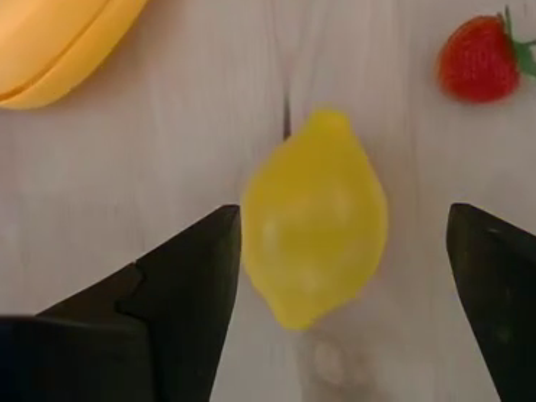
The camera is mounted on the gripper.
Question: Someone behind the camera has a finger on the yellow toy lemon at (312, 217). Should I tell them to slide it right or left to reach the strawberry at (481, 58)?
Answer: right

Question: If you stood in front of the camera looking at it, would the strawberry at (481, 58) be on your right?
Answer: no

Question: A scan reads the image's pixels row by row starting from the top. Which does it reach first, the strawberry at (481, 58) or the yellow toy lemon at (312, 217)?
Answer: the strawberry

